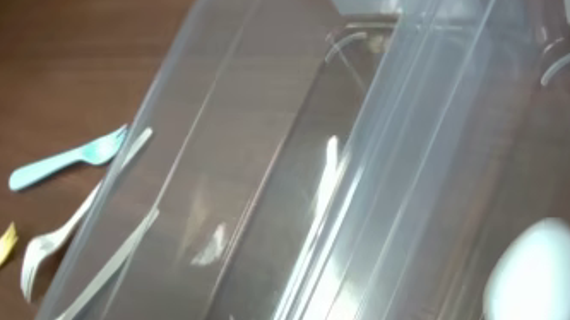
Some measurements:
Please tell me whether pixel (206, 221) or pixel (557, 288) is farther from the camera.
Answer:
pixel (206, 221)
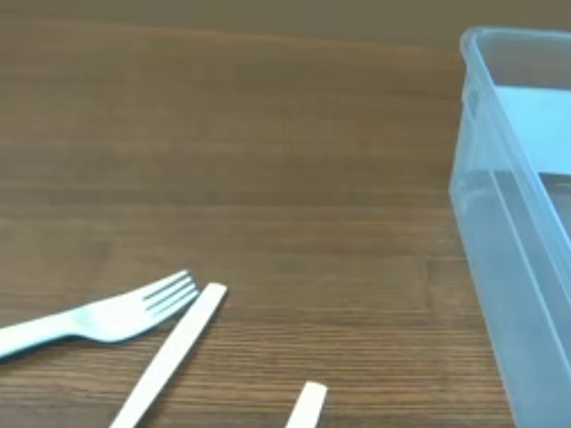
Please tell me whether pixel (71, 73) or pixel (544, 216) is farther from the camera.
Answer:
pixel (71, 73)
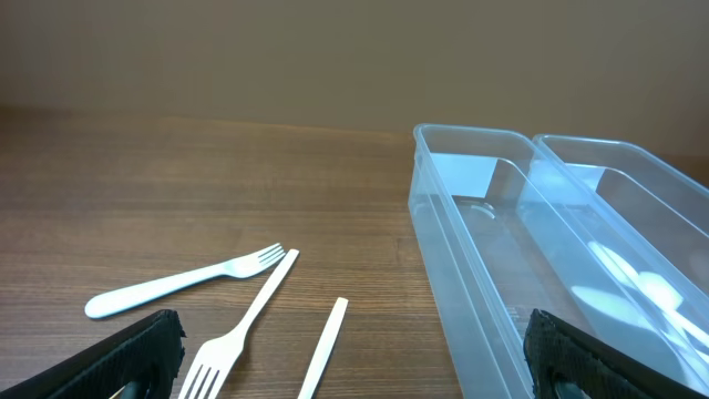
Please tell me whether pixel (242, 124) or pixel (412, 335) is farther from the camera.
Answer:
pixel (242, 124)
